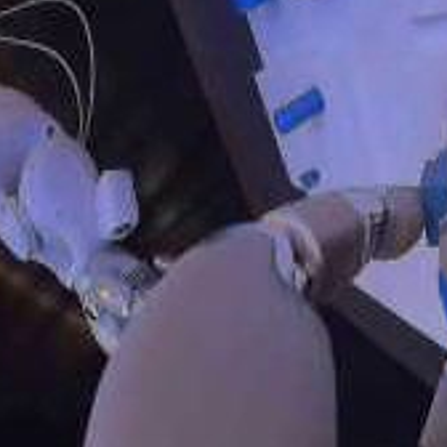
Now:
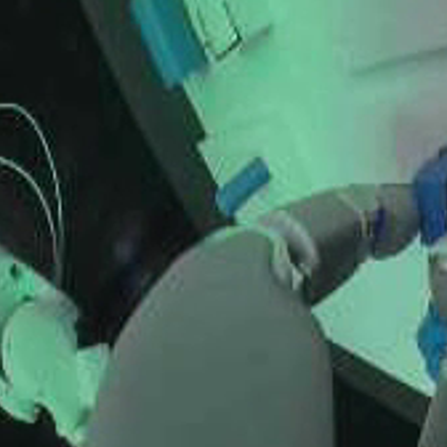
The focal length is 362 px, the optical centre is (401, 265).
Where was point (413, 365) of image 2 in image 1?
[434, 312]
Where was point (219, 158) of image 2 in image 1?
[277, 85]
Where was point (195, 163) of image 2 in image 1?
[248, 90]
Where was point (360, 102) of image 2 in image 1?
[419, 46]
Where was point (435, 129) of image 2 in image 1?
out of view
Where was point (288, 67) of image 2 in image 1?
[358, 9]
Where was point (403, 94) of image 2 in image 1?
out of view
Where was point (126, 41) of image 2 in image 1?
out of view
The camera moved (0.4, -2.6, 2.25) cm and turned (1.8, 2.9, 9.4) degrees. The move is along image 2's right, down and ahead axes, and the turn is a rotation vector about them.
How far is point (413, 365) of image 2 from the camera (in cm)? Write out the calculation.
Same point in image 1: (434, 312)
Lens distortion: too large to triangulate
Depth by eye ~ 28.9 cm
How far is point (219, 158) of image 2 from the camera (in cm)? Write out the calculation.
Same point in image 1: (277, 85)
Lens distortion: too large to triangulate
Depth by eye ~ 27.8 cm
